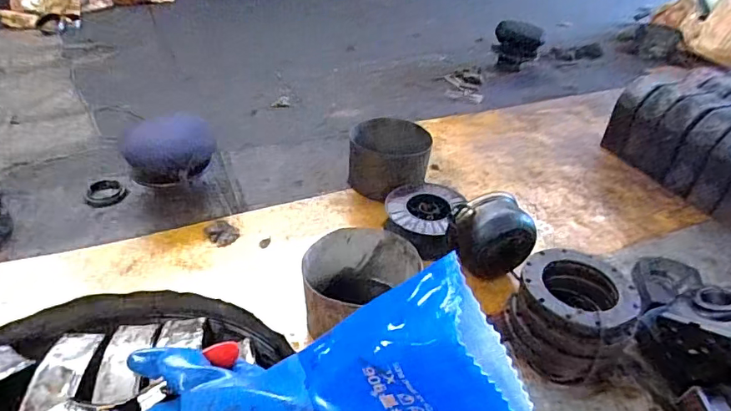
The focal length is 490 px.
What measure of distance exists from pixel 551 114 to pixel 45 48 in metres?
2.418

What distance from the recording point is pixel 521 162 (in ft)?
6.340

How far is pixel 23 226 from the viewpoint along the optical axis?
143.6 cm

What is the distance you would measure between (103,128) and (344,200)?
3.234 feet

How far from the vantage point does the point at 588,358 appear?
3.588 feet

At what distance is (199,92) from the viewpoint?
2.144m

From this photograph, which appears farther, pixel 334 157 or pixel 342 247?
pixel 334 157

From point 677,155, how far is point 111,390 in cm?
196.8

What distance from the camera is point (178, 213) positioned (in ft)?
5.074

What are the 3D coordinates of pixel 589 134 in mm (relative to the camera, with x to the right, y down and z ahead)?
(1021, -325, 2217)

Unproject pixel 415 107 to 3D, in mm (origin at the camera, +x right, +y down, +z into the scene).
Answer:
(231, -449, 2230)

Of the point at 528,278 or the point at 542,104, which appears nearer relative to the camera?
the point at 528,278

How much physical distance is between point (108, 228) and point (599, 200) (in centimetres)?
169.4

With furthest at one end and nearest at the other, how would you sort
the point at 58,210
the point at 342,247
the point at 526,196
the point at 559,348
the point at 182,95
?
the point at 182,95 > the point at 526,196 > the point at 58,210 > the point at 342,247 > the point at 559,348

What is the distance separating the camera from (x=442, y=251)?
54.84 inches

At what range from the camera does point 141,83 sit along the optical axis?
2184 mm

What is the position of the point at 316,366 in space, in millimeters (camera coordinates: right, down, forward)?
(-30, 99, 301)

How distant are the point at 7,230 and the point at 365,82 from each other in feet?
5.233

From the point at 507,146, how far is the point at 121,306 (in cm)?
163.4

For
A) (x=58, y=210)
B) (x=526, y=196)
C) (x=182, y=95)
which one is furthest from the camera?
(x=182, y=95)

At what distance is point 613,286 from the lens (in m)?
1.177

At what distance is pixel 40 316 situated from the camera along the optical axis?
0.705m

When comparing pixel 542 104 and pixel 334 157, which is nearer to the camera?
pixel 334 157
